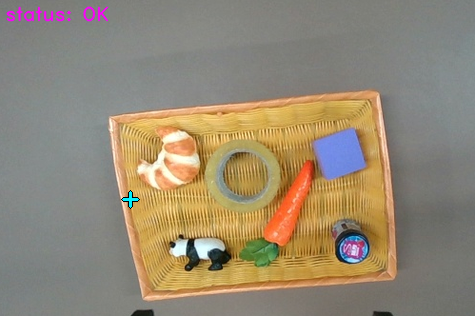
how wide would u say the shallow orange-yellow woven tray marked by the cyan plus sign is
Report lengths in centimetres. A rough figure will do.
28 cm.
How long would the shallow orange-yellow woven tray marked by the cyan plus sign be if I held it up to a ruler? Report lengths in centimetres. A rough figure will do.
40 cm.
